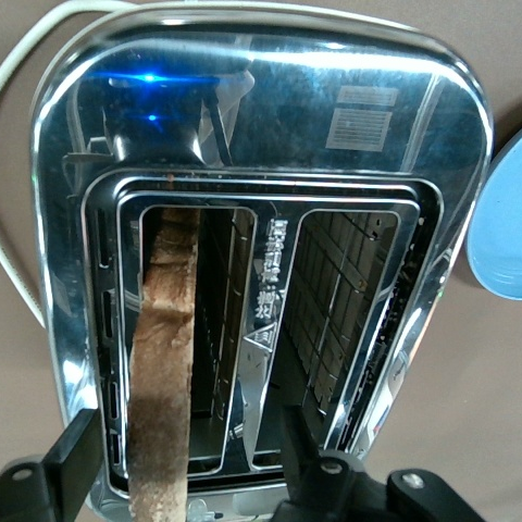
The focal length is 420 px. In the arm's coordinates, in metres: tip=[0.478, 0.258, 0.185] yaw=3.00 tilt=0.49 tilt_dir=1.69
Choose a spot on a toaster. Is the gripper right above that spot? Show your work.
Toaster: pixel (325, 136)
Going straight down, the gripper lands at: (192, 424)
Offset right in the picture: about 0.045 m
Offset up in the picture: about 0.106 m
Picture right, in the arm's axes = (cos(yaw), sin(yaw)) = (cos(3.00), sin(3.00)) = (-0.990, 0.141)
Picture up, in the arm's axes = (-sin(yaw), cos(yaw)) = (-0.141, -0.990)
Move = offset right * picture right + offset up * picture up = 0.045 * (-0.990, 0.141) + 0.106 * (-0.141, -0.990) = (-0.059, -0.099) m
Target = tip + move = (0.478, 0.258) + (-0.059, -0.099) = (0.419, 0.159) m
Distance to move = sqrt((-0.059)^2 + (-0.099)^2) = 0.115 m
Lined up (within 0.02 m)? 0.115 >= 0.02, so no
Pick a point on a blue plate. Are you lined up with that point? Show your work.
Blue plate: pixel (516, 233)
Going straight down, the gripper lands at: (192, 424)
Offset right in the picture: about 0.312 m
Offset up in the picture: about -0.040 m (measured in the arm's xy plane; from this camera angle, the point appears above the landing spot)
Picture right, in the arm's axes = (cos(yaw), sin(yaw)) = (cos(3.00), sin(3.00)) = (-0.990, 0.141)
Picture up, in the arm's axes = (-sin(yaw), cos(yaw)) = (-0.141, -0.990)
Move = offset right * picture right + offset up * picture up = 0.312 * (-0.990, 0.141) + (-0.040) * (-0.141, -0.990) = (-0.303, 0.084) m
Target = tip + move = (0.478, 0.258) + (-0.303, 0.084) = (0.175, 0.342) m
Distance to move = sqrt((-0.303)^2 + 0.084^2) = 0.314 m
Lined up (within 0.02 m)? 0.314 >= 0.02, so no
